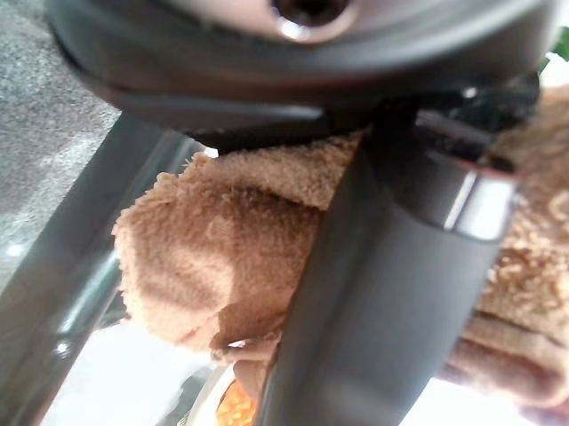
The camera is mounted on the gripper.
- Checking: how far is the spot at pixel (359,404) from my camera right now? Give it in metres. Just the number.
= 0.070
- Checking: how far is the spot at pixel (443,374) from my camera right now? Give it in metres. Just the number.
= 0.085
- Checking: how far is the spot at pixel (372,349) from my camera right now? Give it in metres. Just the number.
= 0.064
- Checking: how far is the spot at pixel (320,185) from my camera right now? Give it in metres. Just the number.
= 0.073
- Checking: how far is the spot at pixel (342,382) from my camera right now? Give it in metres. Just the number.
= 0.068
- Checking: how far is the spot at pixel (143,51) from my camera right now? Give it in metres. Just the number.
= 0.049
